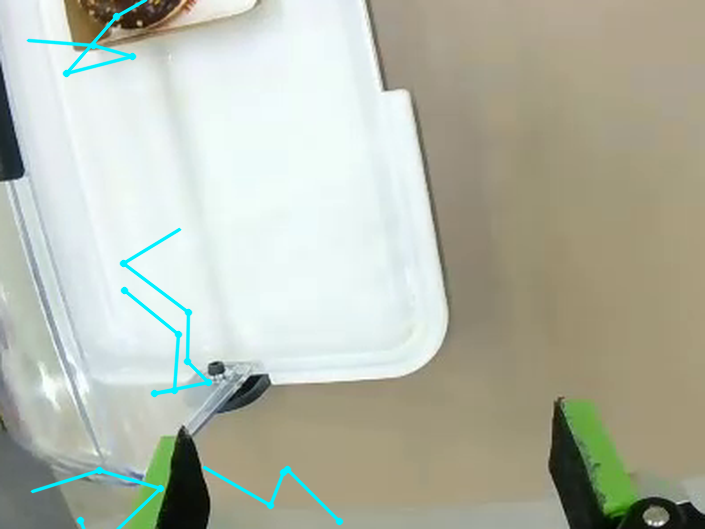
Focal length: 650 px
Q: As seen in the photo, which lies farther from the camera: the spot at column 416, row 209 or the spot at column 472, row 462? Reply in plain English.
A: The more distant is the spot at column 472, row 462.
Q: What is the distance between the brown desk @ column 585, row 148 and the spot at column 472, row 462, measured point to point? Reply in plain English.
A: About 23.7 cm.
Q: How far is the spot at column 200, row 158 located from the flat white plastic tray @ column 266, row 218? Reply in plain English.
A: Just about 6.1 cm.
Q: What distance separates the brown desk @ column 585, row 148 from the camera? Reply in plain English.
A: I'd estimate 37.2 cm.
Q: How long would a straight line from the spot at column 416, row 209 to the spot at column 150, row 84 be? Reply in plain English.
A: About 19.8 cm apart.
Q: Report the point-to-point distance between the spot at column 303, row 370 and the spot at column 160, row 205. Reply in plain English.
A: Straight line: 15.2 cm.
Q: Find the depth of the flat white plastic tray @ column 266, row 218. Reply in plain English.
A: Close to 42.2 cm.
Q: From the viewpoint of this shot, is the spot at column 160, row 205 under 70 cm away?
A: yes
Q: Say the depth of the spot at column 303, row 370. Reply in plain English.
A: 43.1 cm or so.
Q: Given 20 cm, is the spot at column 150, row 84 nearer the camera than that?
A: no
